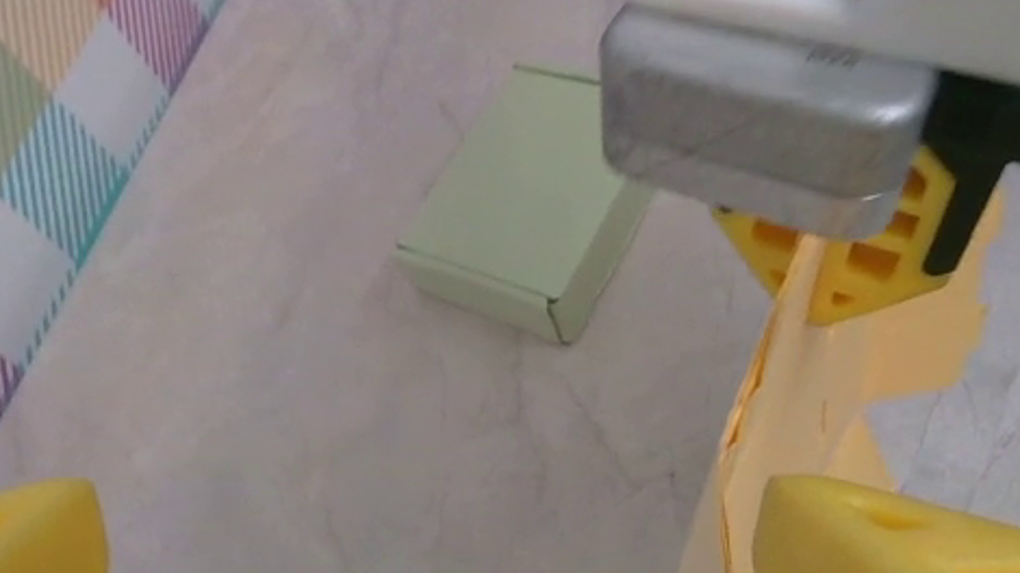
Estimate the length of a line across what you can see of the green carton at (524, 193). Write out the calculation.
Actual size: about 11.4 cm
Edge pixels: (454, 154), (626, 251)
Apparent size = sqrt((626 - 454)^2 + (251 - 154)^2) = 197 px
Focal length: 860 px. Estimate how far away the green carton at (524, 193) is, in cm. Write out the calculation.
Distance = focal length * actual size / apparent size = 860 * 11.4 / 197 = 49.8 cm
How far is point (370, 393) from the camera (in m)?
0.476
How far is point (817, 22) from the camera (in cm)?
10.4
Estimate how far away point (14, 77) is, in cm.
59.1
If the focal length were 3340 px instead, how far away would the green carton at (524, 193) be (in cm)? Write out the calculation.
Distance = focal length * actual size / apparent size = 3340 * 11.4 / 197 = 193.3 cm
